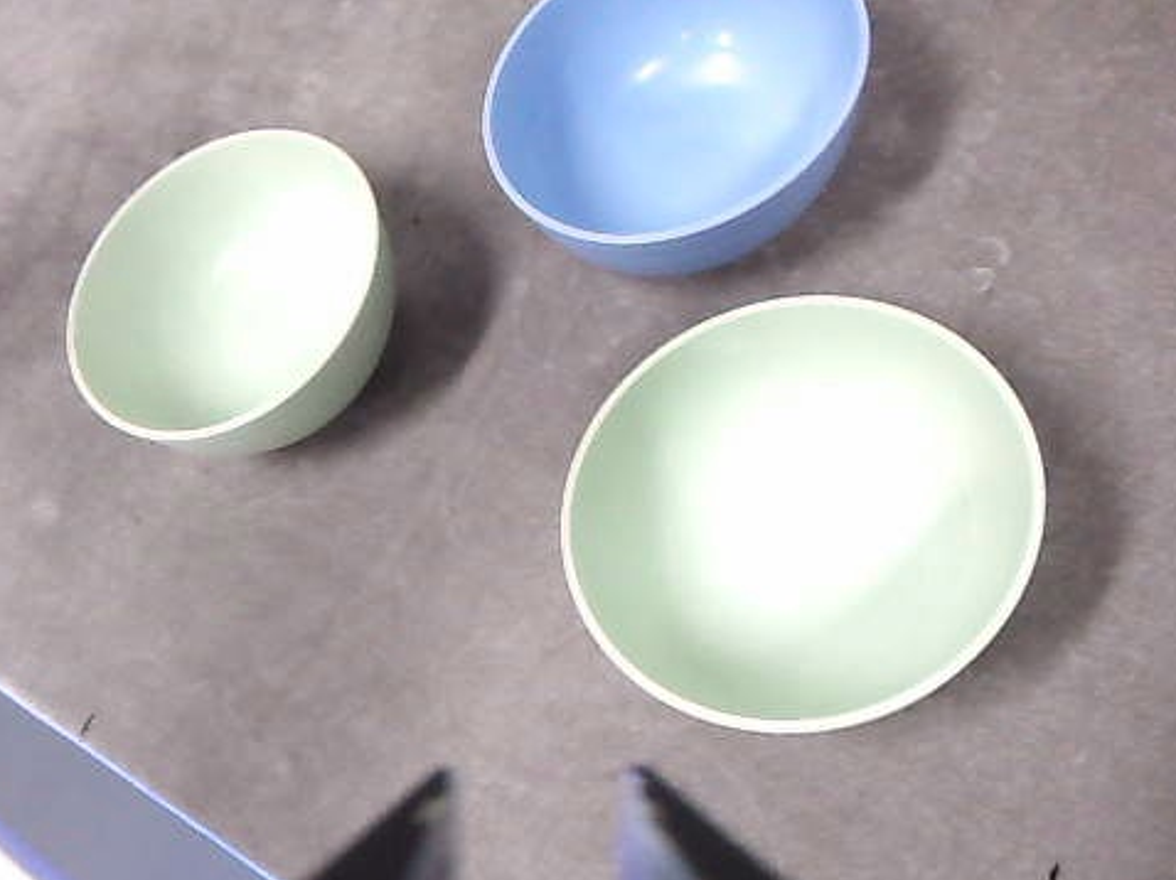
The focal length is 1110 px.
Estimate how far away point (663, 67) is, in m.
0.44
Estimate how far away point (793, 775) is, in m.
0.35
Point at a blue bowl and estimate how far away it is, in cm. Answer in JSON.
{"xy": [677, 116], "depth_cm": 44.3}
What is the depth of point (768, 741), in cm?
35.7
